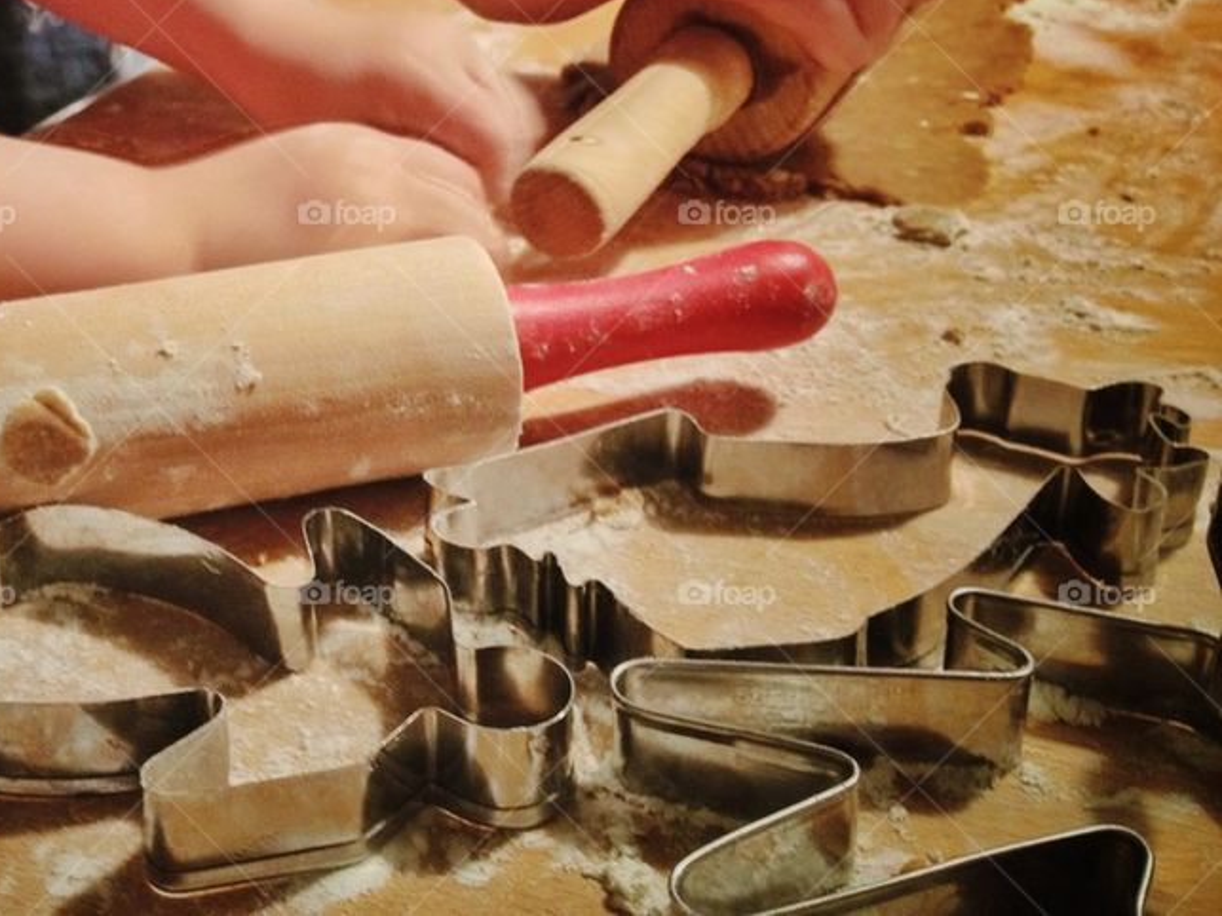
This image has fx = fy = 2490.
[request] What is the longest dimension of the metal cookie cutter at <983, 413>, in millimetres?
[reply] 146
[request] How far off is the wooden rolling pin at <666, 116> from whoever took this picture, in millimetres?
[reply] 526
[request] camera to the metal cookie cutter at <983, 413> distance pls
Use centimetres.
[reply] 48.7
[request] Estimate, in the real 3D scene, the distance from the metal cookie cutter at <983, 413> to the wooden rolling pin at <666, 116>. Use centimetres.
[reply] 9.1
